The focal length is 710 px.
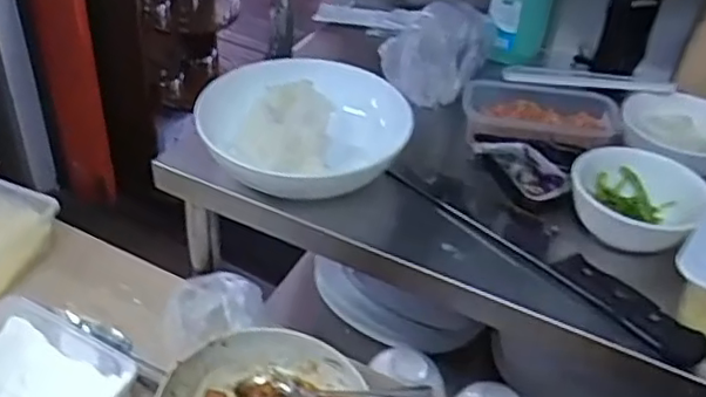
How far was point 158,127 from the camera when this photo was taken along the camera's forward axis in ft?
6.512

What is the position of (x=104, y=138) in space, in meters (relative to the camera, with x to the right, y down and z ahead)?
(-0.717, -0.174, 1.989)

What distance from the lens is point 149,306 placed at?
0.800 metres

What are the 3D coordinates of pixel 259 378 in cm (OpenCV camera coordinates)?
(-9.4, 18.2, 70.2)

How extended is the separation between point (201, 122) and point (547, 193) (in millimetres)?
340

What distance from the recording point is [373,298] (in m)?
0.995

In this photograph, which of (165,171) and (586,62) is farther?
(586,62)

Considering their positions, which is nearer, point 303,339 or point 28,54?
point 303,339

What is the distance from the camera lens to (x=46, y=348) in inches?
26.86

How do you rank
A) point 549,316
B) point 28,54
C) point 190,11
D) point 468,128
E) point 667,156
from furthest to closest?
point 190,11 → point 28,54 → point 468,128 → point 667,156 → point 549,316

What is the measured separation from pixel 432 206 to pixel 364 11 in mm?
418

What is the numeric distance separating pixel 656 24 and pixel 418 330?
0.489 m

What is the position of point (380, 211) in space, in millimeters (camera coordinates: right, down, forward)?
(26, 13, 690)

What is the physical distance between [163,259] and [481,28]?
61.52 inches

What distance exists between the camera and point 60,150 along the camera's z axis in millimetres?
2019

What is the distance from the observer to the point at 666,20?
2.984 feet

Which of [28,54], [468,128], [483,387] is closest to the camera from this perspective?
[468,128]

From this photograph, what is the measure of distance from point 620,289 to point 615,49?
41.2cm

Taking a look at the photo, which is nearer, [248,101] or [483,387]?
[248,101]

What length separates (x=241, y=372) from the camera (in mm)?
716

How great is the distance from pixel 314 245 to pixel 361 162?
0.327 ft

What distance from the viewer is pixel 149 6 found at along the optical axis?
1838 mm

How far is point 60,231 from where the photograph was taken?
85.2 cm
